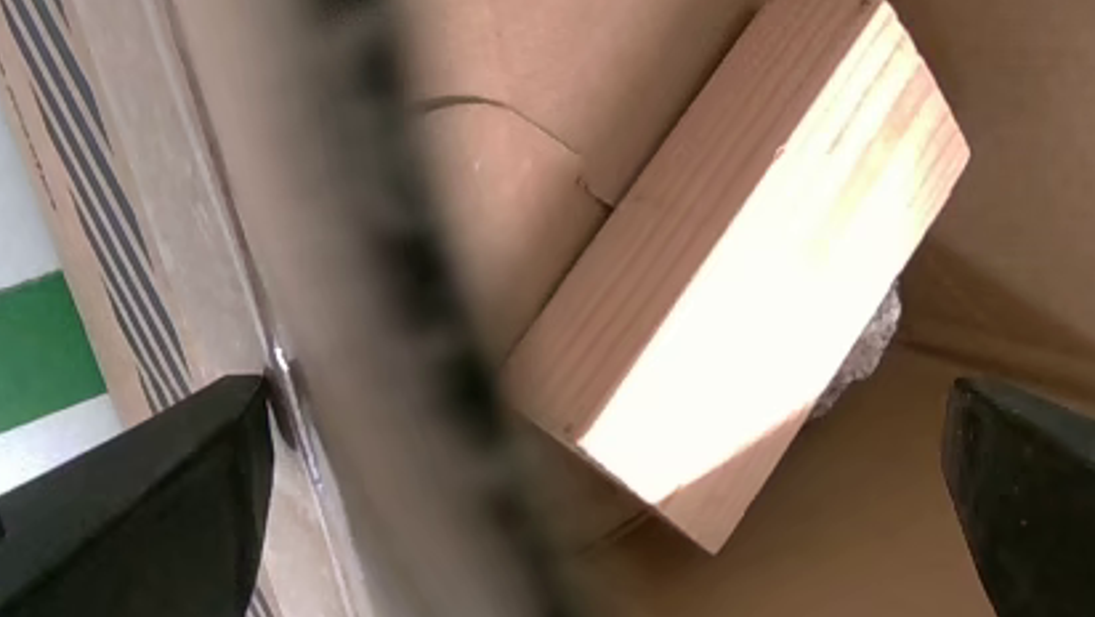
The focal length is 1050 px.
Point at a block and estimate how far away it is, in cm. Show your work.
Position in the image: (681, 357)
Edge pixels: (602, 470), (908, 38)
Span in the image = √((908 - 602)² + (470 - 38)²) = 529 px
Actual span ≈ 12.5 cm
Distance = focal length × actual span / span in the image = 1050 × 12.5 / 529 = 24.8 cm
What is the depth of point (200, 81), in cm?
9.2
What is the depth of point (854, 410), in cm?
31.2
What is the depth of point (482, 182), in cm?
23.5
